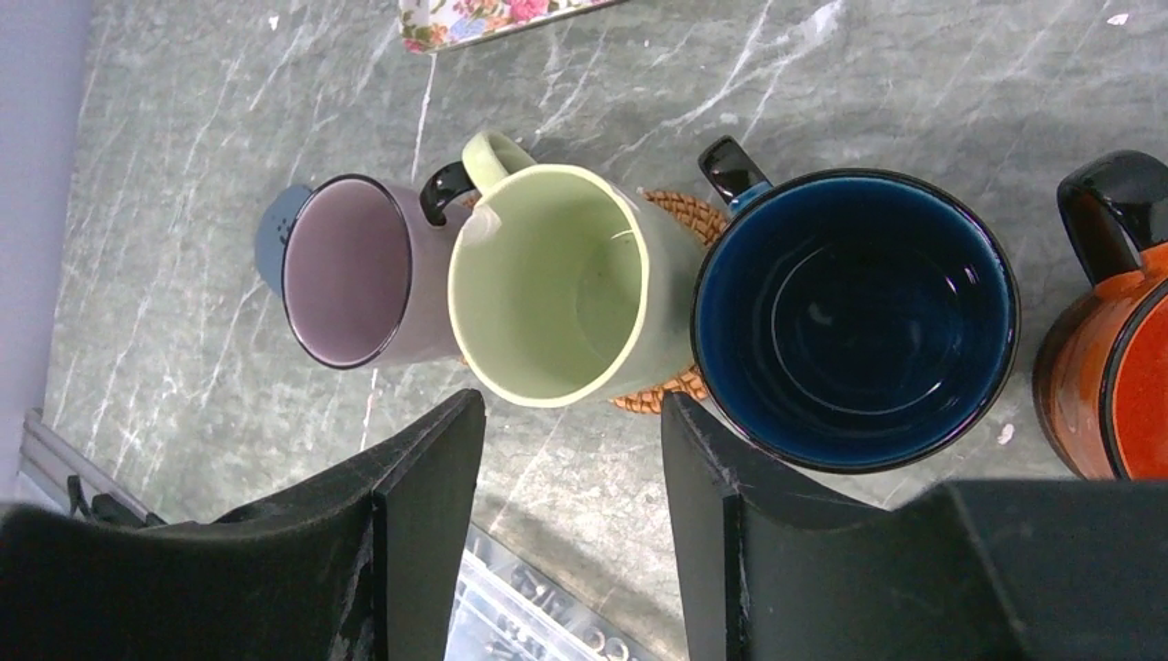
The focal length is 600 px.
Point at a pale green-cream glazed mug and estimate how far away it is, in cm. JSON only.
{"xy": [577, 258], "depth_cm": 28.7}
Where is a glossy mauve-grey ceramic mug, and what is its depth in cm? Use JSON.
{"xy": [367, 254], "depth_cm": 31.1}
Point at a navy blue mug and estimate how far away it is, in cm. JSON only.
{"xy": [853, 329], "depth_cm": 24.7}
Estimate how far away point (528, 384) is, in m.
0.229
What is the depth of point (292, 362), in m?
0.439
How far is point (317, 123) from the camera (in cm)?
42.9
